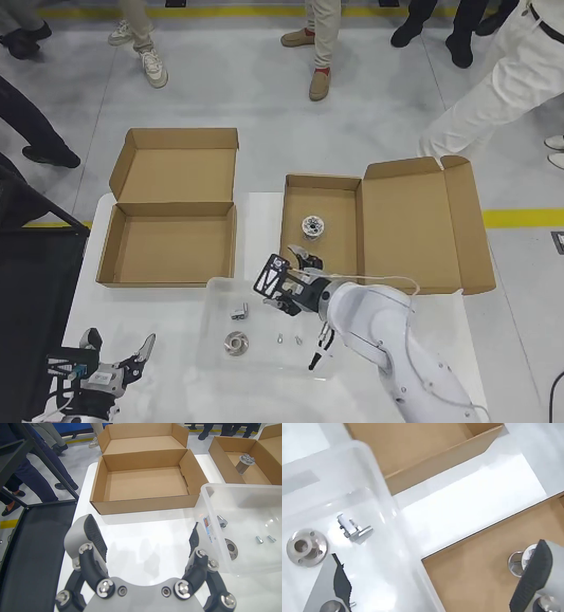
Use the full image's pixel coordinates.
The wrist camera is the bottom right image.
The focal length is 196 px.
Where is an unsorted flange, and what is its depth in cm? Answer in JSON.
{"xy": [307, 546], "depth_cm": 27.3}
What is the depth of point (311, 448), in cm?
30.4
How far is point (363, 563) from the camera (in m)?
0.302
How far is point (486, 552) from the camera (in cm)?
35.4
